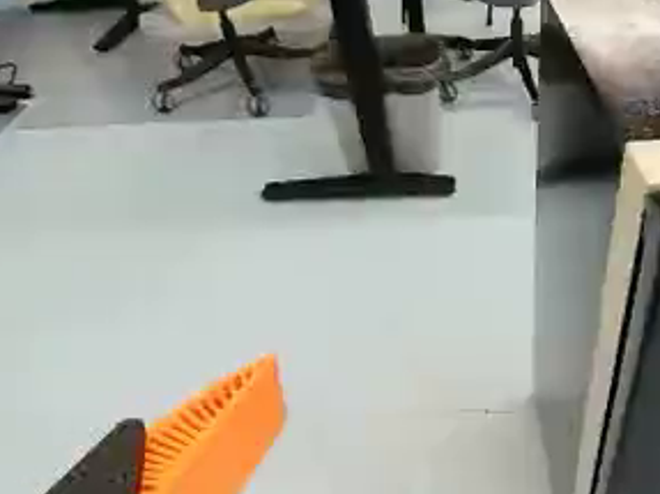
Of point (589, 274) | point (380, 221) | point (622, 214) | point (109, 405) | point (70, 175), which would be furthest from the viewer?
point (70, 175)

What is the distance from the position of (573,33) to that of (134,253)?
1.430 meters

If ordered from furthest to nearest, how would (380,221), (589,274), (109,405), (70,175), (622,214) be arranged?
(70,175) > (380,221) > (109,405) > (589,274) > (622,214)

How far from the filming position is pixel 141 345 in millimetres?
1419

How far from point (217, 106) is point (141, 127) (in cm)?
26.6

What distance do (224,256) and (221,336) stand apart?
0.282 metres

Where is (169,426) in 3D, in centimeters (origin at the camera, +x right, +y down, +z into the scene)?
(-3.8, 4.5, 15.6)

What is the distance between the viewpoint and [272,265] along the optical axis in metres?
1.518

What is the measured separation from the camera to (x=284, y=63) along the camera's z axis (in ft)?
8.214

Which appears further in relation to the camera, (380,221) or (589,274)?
(380,221)

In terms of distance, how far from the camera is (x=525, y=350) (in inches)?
43.80

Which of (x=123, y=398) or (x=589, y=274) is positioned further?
(x=123, y=398)

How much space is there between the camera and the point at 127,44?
2988 millimetres

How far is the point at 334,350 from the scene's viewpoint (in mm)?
1257

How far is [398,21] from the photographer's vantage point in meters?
2.713

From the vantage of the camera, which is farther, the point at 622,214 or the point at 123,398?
the point at 123,398

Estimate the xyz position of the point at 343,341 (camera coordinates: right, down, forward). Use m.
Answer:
(0.036, 0.211, 1.270)

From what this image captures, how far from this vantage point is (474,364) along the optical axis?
1126mm

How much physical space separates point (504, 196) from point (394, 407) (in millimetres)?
722

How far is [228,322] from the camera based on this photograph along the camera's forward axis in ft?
4.609

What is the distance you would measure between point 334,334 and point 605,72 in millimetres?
974

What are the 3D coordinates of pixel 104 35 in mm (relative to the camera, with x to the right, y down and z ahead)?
(-1010, -998, 3009)

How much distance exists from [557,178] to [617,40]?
0.167m
